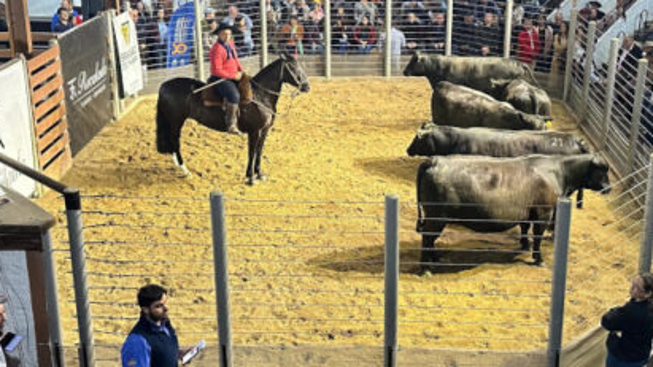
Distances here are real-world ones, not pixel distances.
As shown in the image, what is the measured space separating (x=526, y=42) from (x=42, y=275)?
38.8 ft

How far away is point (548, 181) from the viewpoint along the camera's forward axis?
9003 mm

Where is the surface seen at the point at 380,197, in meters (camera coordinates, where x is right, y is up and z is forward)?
(0.69, -0.18, 10.86)

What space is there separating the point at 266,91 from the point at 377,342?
5.38 m

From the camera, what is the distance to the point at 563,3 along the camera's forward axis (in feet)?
65.6

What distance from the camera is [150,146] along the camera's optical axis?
1310cm

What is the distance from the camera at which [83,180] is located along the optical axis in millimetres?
11815

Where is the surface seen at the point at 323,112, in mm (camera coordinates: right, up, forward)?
(-47, 1229, 14645)

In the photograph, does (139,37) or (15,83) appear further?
(139,37)

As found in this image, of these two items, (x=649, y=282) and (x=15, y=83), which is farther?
(x=15, y=83)

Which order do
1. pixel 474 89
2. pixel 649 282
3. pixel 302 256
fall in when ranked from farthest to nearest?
pixel 474 89
pixel 302 256
pixel 649 282

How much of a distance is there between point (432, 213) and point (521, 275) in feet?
3.80

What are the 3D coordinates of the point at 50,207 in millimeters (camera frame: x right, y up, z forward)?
(-3368, -281, 10870)

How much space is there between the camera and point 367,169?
38.9 feet

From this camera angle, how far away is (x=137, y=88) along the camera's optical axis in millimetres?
15072

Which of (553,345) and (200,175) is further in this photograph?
(200,175)

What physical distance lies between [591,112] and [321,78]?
18.5 ft

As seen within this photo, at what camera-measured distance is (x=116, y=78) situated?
14.1 metres

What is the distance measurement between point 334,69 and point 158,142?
5.91 meters

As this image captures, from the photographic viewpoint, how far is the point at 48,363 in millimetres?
6482

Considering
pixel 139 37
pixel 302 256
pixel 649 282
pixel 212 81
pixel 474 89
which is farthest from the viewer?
pixel 139 37

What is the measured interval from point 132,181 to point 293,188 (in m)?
2.22

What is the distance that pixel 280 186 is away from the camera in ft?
36.8
